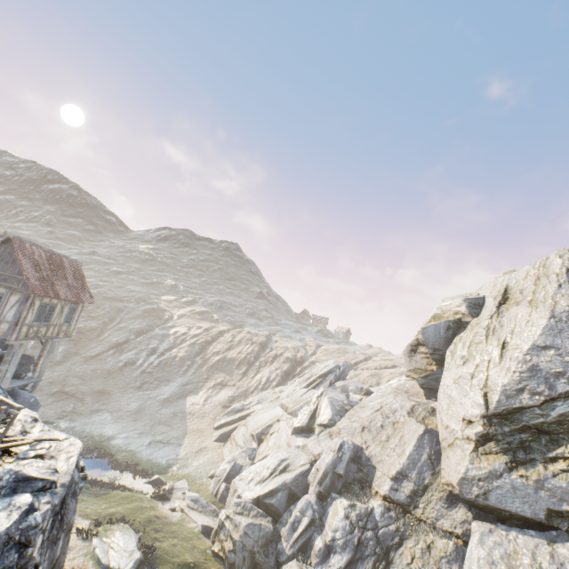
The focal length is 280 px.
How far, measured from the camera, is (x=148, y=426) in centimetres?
3125

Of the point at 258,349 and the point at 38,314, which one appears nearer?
the point at 38,314

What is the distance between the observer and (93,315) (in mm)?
49125

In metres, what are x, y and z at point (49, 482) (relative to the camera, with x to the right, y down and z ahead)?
(-4.56, 3.84, 5.52)

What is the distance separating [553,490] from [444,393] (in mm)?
6815

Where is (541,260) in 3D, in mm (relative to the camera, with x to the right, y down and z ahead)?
(15323, -1403, 16938)

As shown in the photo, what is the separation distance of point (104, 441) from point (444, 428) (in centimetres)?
2944

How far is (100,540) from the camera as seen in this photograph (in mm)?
14336

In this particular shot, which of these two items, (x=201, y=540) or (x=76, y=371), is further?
(x=76, y=371)

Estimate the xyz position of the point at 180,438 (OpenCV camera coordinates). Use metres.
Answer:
(-10.98, 16.36, 30.17)

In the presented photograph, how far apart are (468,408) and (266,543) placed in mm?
13689

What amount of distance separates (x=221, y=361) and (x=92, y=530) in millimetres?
32400

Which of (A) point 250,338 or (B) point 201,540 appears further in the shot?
(A) point 250,338

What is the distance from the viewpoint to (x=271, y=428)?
2870 cm

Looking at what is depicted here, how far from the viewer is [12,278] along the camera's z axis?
56.1 feet

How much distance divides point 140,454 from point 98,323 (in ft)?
94.3

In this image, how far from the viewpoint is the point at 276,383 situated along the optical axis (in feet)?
141

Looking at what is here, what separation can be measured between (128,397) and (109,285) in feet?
118

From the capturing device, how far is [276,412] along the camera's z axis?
3117cm

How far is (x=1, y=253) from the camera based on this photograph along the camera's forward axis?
1719 centimetres

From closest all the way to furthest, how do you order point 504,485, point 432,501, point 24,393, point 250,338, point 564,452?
point 564,452
point 504,485
point 432,501
point 24,393
point 250,338

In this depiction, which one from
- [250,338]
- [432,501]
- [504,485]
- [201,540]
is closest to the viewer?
[504,485]

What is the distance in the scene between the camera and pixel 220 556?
16.2 m
